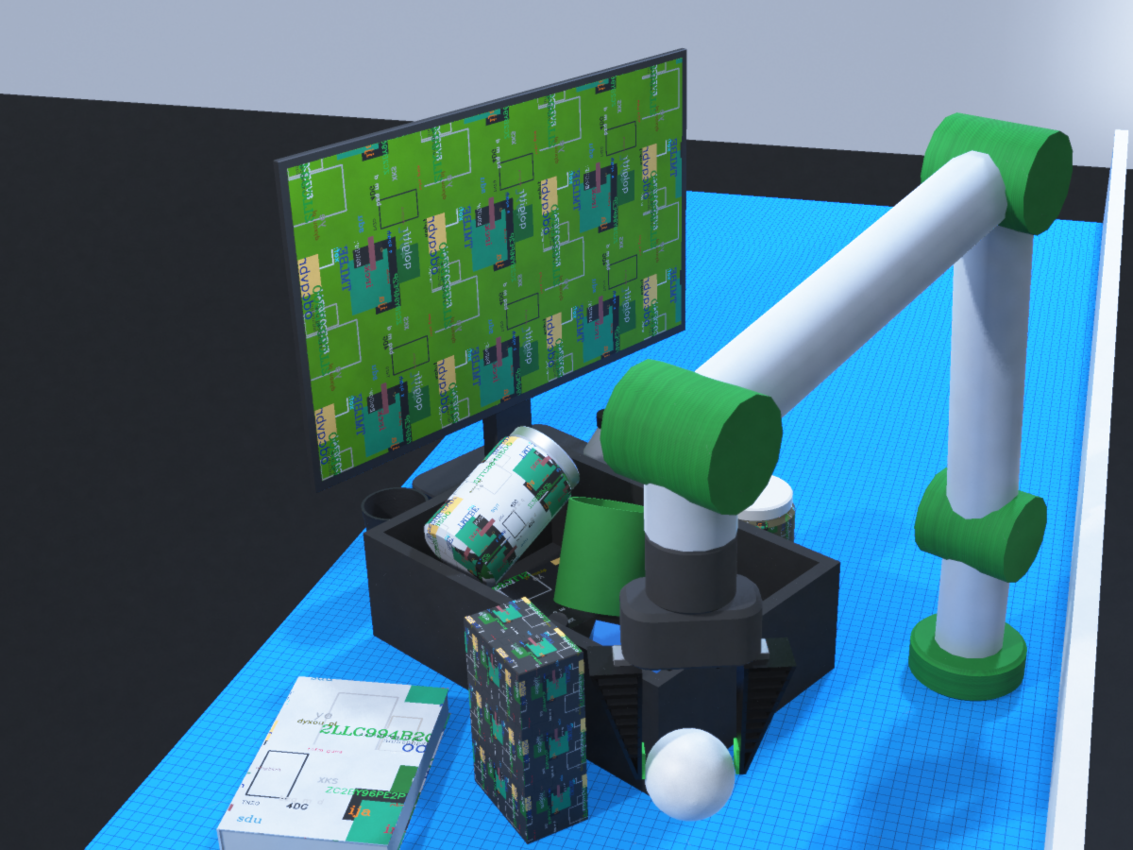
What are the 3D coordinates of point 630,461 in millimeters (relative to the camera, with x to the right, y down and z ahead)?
(42, 24, 1029)

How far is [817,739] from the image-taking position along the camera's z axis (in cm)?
141.4

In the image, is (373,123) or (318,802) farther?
(373,123)

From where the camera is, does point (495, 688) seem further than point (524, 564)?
No

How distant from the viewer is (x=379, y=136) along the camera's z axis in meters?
1.56

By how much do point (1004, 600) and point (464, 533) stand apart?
1.652ft

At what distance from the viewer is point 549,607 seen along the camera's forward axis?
1598 mm

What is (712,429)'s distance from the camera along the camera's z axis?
0.98 meters

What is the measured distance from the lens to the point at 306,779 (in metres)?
1.34

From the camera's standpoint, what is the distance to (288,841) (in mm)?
1283

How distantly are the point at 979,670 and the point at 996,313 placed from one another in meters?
0.36

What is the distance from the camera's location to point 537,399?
206.3cm

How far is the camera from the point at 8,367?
4.27 metres

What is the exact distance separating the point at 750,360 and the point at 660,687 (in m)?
0.36

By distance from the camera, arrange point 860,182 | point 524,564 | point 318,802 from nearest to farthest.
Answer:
point 318,802, point 524,564, point 860,182

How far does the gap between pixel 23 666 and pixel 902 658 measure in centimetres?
203.6

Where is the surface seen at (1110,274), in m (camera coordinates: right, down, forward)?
(0.690, -0.191, 1.984)
